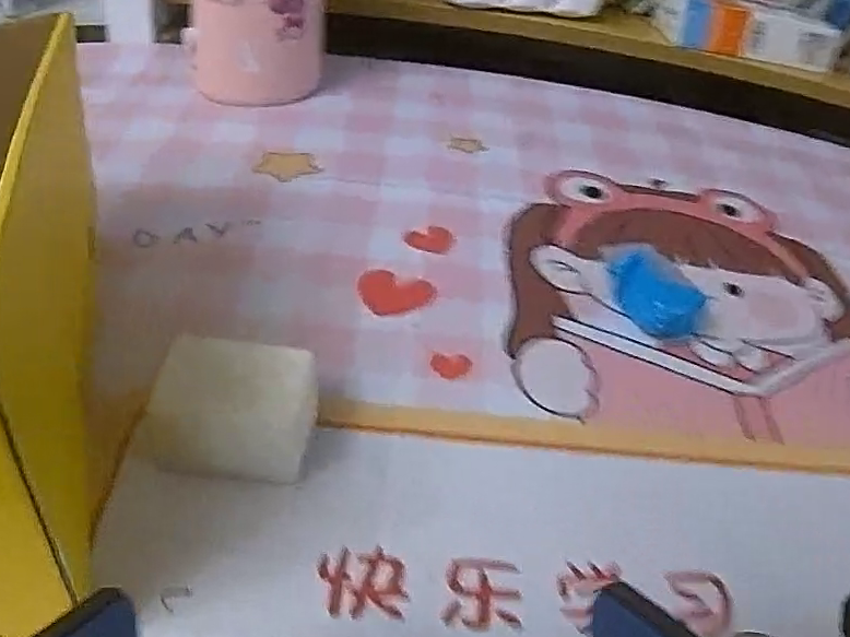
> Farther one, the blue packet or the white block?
blue packet
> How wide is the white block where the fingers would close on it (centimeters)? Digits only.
5.5
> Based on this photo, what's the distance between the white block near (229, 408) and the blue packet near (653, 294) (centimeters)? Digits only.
19.1
